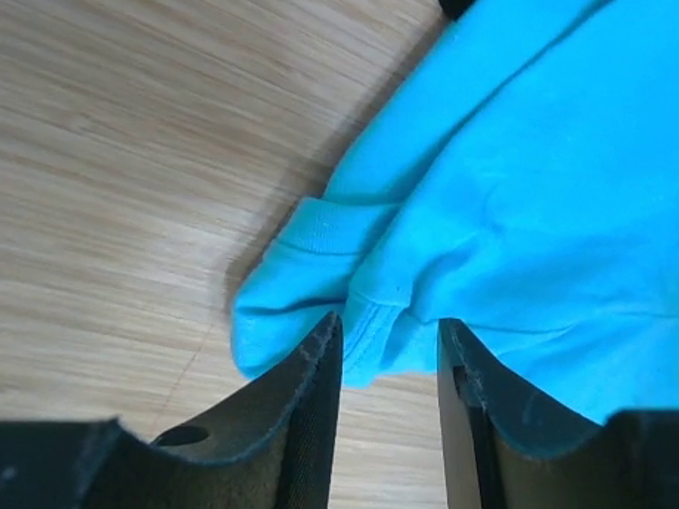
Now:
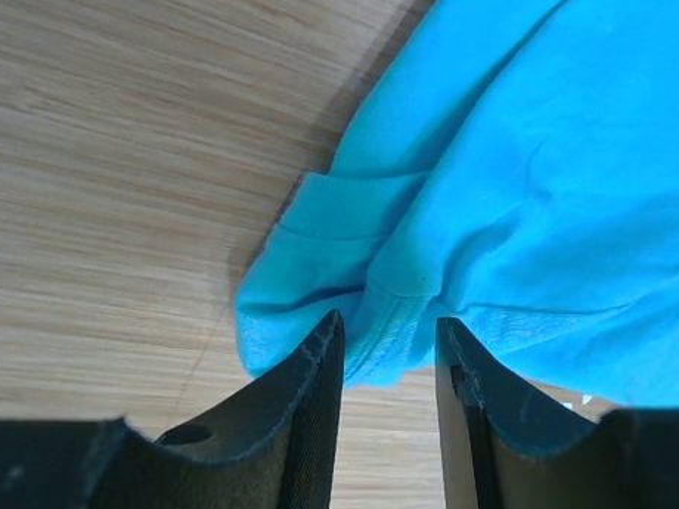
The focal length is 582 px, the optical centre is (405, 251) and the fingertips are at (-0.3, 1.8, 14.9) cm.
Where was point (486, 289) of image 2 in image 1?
[447, 307]
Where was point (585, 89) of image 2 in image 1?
[534, 143]
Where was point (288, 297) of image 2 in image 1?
[280, 302]
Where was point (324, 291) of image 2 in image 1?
[310, 300]
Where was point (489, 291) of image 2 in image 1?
[449, 308]
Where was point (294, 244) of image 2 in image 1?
[288, 256]
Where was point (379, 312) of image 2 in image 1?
[359, 318]
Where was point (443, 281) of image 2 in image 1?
[412, 295]
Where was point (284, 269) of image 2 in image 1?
[278, 277]
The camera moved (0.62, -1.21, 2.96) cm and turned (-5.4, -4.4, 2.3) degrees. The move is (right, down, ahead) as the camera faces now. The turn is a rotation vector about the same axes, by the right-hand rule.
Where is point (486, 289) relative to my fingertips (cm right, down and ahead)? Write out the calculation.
In image 1: (447, 307)
Lens distortion: small
Corrected for the turn = (447, 307) rotated by (5.4, 4.4, -2.3) degrees = (493, 250)
Shift in y = 250 − 289 = -39 px
Pixels from centre = 250 − 251 = -1 px
Depth = (focal length × move down − pixels from centre × move ahead) ÷ shift = (582 × (-1.21) − (-1) × 2.96) ÷ (-39) = (-704.22 − (-2.96)) ÷ (-39) = -701.26 ÷ (-39) = 18.0 cm
Right of the camera = (x − centre x) × depth ÷ focal length = (486 − 405) × 18.0 ÷ 582 = 2.5 cm
Down from the camera = (y − centre y) × depth ÷ focal length = (289 − 251) × 18.0 ÷ 582 = 1.2 cm
Offset = (right, down, depth) − fingertips = (2.5, 1.2, 18.0) − (-0.3, 1.8, 14.9) = (2.8, -0.6, 3.1) cm
Is that point where the fingertips would close? no
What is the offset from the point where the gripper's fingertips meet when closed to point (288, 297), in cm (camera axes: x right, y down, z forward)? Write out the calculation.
In image 1: (280, 302)
Lens distortion: small
Corrected for the turn = (280, 302) rotated by (5.4, 4.4, -2.3) degrees = (328, 251)
Shift in y = 251 − 297 = -46 px
Pixels from centre = 251 − 251 = 0 px
Depth = (focal length × move down − pixels from centre × move ahead) ÷ shift = (582 × (-1.21) − 0 × 2.96) ÷ (-46) = (-704.22 − 0) ÷ (-46) = -704.22 ÷ (-46) = 15.3 cm
Right of the camera = (x − centre x) × depth ÷ focal length = (288 − 405) × 15.3 ÷ 582 = -3.1 cm
Down from the camera = (y − centre y) × depth ÷ focal length = (297 − 251) × 15.3 ÷ 582 = 1.2 cm
Offset = (right, down, depth) − fingertips = (-3.1, 1.2, 15.3) − (-0.3, 1.8, 14.9) = (-2.8, -0.6, 0.4) cm
Is that point where the fingertips would close? maybe
